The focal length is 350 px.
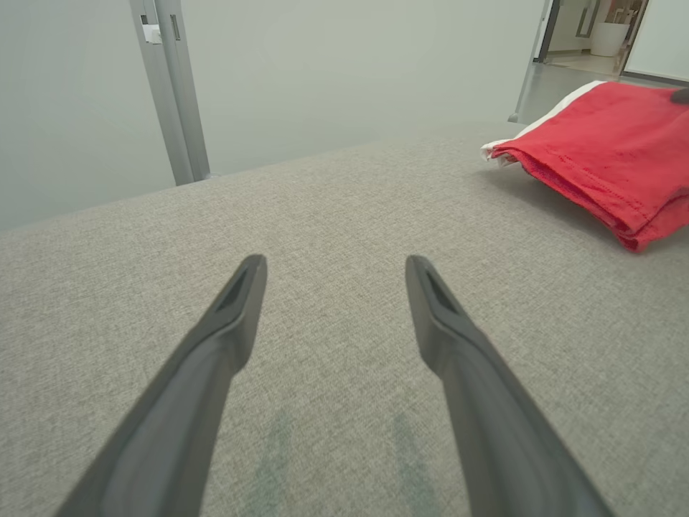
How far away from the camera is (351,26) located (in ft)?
2.18

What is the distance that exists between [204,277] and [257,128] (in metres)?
0.53

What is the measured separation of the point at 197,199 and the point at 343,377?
0.731ft

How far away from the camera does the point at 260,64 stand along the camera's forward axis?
0.60 m

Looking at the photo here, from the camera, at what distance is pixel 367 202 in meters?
0.29

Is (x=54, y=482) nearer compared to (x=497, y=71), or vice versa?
(x=54, y=482)

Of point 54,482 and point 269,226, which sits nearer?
point 54,482

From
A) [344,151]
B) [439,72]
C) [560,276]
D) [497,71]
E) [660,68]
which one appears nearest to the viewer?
[560,276]

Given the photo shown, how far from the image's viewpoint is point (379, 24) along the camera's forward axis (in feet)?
2.28

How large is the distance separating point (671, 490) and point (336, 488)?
0.13m

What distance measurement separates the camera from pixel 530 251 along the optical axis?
244 millimetres

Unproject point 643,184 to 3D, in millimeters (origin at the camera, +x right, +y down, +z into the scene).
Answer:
(217, -54, 257)

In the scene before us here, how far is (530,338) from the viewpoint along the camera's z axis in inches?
7.24

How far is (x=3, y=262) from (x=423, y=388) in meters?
0.28

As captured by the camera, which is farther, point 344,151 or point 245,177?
point 344,151

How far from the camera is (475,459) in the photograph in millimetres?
67

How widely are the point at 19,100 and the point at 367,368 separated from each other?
58.7 centimetres

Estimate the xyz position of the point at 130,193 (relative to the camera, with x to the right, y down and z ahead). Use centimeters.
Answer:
(-36.4, -11.1, 57.3)

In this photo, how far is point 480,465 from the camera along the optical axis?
0.06 meters

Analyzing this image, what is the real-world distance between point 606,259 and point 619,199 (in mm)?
47

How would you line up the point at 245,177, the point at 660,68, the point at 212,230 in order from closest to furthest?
1. the point at 212,230
2. the point at 245,177
3. the point at 660,68

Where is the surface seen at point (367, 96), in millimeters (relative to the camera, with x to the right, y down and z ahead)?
(51, -359, 766)

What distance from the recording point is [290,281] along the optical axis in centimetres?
20.7
